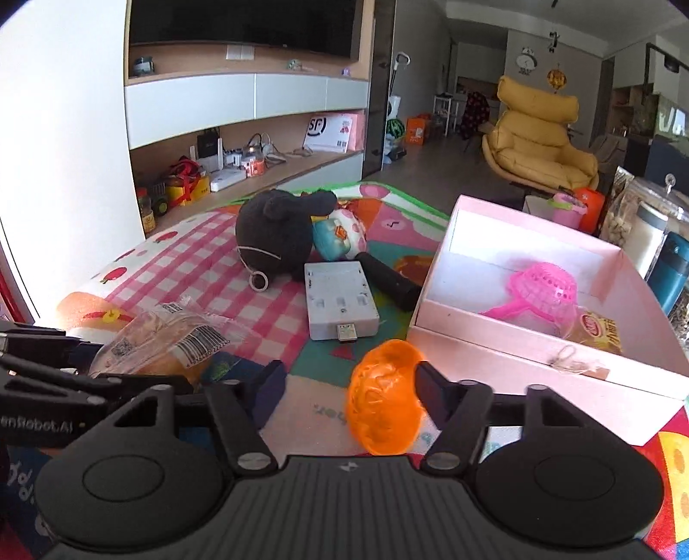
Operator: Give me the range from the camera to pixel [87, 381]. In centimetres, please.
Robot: Its depth is about 9.3 cm.
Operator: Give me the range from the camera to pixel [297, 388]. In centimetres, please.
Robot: Estimated at 18.4 cm.
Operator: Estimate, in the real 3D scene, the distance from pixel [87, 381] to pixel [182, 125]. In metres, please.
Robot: About 1.018 m.
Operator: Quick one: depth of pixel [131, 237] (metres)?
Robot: It's roughly 0.794 m from the lens.
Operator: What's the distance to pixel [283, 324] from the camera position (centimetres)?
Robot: Pixel [283, 324] sits about 22.9 cm away.
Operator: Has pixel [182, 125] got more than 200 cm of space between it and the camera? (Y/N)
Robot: N
